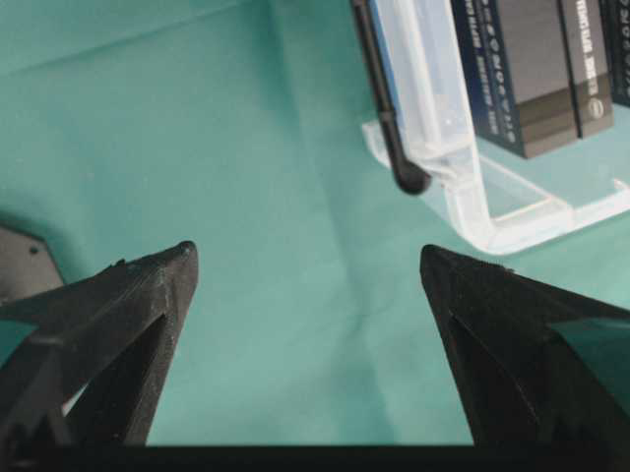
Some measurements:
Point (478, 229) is 16.3 cm above the tabletop.
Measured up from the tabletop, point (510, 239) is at 16.3 cm.
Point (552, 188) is 13.7 cm above the tabletop.
